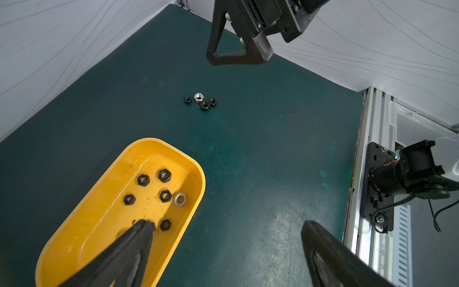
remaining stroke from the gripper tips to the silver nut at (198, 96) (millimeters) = 360
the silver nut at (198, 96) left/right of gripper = left
